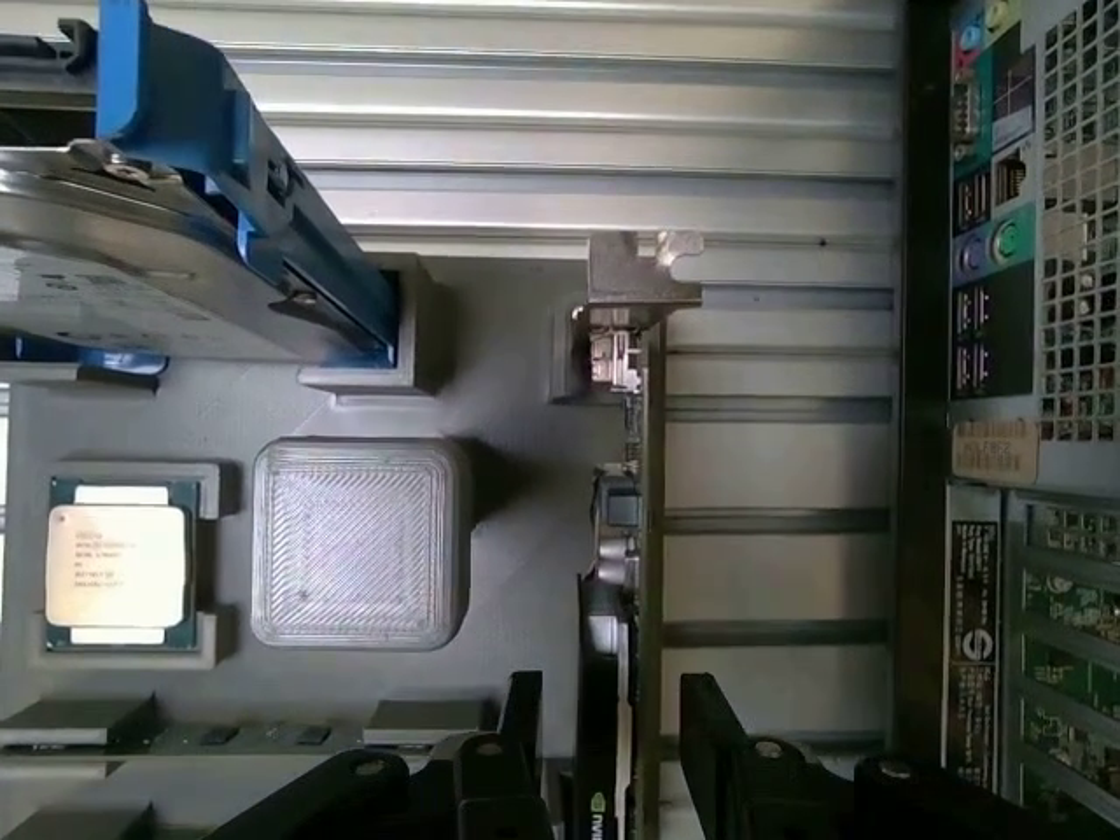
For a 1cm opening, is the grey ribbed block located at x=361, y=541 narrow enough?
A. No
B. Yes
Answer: A
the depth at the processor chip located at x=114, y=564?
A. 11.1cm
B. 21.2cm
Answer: B
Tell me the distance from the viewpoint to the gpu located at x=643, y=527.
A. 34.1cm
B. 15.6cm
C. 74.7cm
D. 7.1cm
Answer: B
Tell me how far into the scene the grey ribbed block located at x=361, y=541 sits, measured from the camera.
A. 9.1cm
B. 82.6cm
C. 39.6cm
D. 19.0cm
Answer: A
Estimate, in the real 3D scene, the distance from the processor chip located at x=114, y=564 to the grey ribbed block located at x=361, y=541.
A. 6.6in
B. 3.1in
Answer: A
